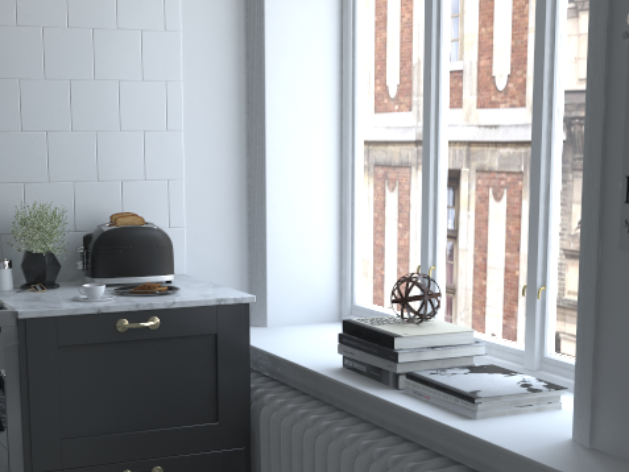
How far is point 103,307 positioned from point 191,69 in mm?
1079

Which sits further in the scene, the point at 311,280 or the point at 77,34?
the point at 311,280

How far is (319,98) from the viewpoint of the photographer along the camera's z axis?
421 cm

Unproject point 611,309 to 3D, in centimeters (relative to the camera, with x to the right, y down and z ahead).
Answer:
(63, 16, 250)

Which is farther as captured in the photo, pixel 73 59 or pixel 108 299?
pixel 73 59

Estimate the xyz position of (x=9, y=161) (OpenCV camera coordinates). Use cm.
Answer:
(-100, -24, 383)

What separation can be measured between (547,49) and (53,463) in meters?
1.80

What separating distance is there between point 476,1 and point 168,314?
1.29 metres

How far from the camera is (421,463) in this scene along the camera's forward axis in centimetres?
284

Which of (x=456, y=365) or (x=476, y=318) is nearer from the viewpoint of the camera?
(x=456, y=365)

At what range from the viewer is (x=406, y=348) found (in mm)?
3172

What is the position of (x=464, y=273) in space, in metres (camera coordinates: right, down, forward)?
(0.46, 0.12, 3.64)

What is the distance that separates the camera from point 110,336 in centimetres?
338

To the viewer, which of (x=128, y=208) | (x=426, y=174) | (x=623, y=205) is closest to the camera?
(x=623, y=205)

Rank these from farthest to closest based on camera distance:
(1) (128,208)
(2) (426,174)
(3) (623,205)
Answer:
1. (1) (128,208)
2. (2) (426,174)
3. (3) (623,205)

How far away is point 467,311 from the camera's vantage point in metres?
3.63

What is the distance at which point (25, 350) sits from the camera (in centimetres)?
328

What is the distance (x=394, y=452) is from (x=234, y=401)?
29.6 inches

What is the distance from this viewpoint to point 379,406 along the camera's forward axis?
3130 mm

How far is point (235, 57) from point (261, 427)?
4.41ft

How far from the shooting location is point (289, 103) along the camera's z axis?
4.16 metres

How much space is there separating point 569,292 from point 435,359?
0.40 metres

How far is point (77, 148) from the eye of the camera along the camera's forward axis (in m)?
3.92
